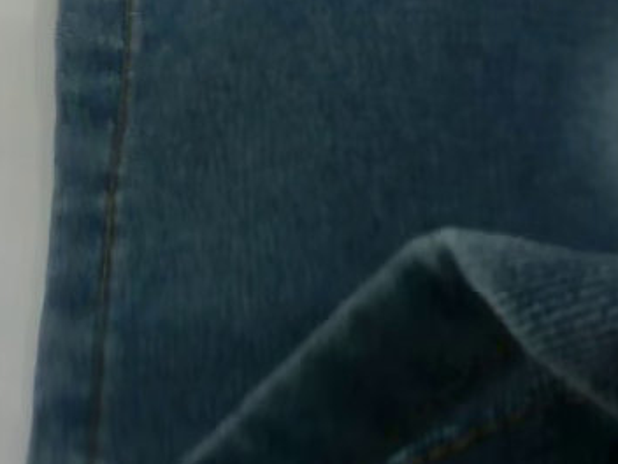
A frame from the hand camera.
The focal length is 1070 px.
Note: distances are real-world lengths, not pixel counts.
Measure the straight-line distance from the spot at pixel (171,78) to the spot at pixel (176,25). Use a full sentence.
In the real scene, the spot at pixel (171,78) and the spot at pixel (176,25) are separated by 0.012 m, point to point.
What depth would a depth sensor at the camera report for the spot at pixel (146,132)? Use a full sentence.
The distance between the lens and the spot at pixel (146,132) is 0.236 m.
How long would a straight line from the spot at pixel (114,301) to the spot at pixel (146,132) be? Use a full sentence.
The distance from the spot at pixel (114,301) to the spot at pixel (146,132) is 0.038 m.
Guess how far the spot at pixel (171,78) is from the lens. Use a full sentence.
In camera coordinates, the spot at pixel (171,78) has a depth of 0.239 m.
